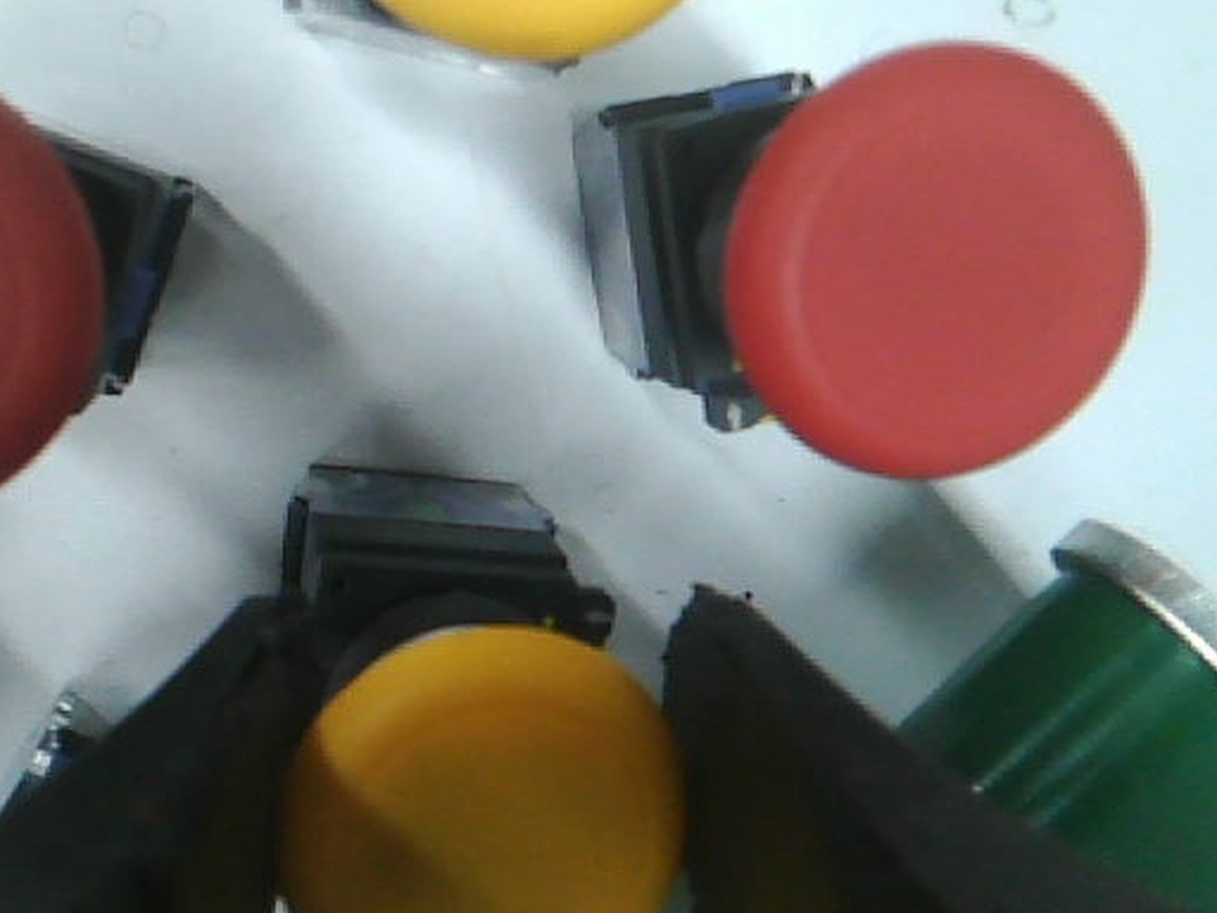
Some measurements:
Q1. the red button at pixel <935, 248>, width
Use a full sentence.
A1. A gripper closing on the red button at pixel <935, 248> needs an opening of about 4 cm.

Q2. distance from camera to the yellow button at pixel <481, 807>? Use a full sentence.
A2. Along the camera's viewing axis, the yellow button at pixel <481, 807> is 10 cm out.

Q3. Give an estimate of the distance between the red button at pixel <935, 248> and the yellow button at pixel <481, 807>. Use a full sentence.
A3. The real-world distance between the red button at pixel <935, 248> and the yellow button at pixel <481, 807> is approximately 6 cm.

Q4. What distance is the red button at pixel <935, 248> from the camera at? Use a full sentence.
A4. The distance between the lens and the red button at pixel <935, 248> is 10 cm.

